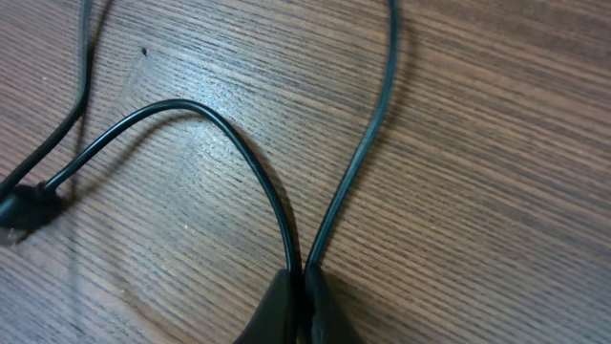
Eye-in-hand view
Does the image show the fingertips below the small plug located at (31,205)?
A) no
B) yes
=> B)
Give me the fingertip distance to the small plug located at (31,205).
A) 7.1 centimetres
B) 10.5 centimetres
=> B)
